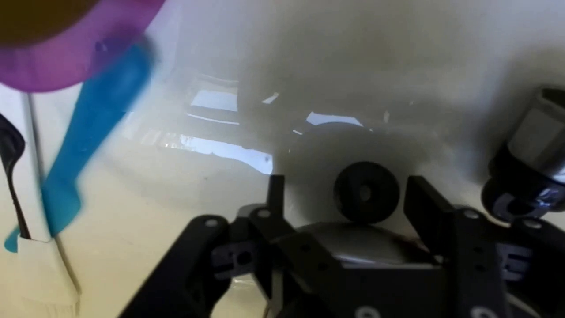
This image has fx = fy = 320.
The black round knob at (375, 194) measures 33 millimeters across.
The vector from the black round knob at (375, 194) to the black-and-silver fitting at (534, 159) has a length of 67 millimeters.
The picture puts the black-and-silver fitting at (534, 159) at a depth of 133 millimeters.
